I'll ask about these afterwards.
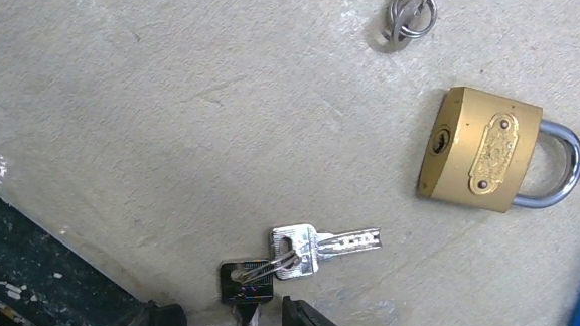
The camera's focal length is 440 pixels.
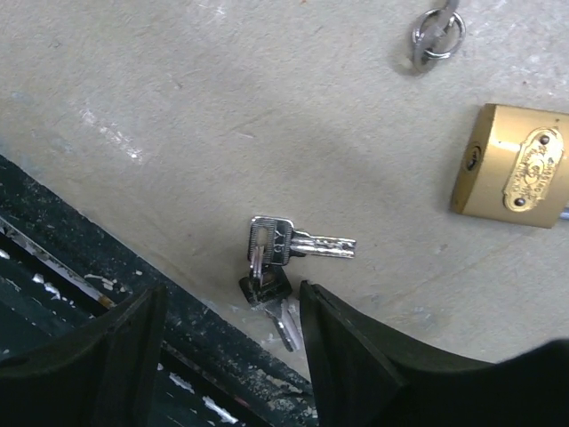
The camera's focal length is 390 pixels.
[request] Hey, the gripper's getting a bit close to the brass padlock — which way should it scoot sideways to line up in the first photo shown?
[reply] Right
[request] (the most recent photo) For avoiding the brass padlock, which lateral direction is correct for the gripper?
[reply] Left
